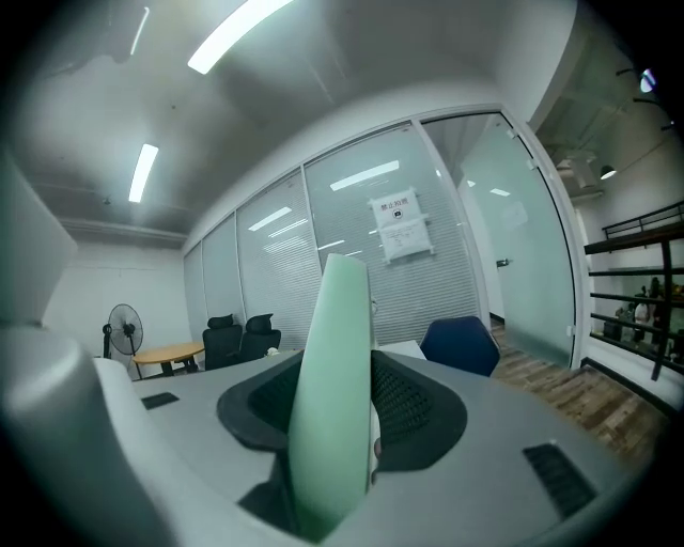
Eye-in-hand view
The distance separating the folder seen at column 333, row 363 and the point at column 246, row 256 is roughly 1.98 m.
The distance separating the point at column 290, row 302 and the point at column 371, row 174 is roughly 1.31 m.
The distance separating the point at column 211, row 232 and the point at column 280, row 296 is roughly 1.88 m.
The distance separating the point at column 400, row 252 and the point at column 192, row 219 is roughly 3.78 m.
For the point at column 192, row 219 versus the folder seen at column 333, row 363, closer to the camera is the folder seen at column 333, row 363.
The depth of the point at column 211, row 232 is 2.18 m.
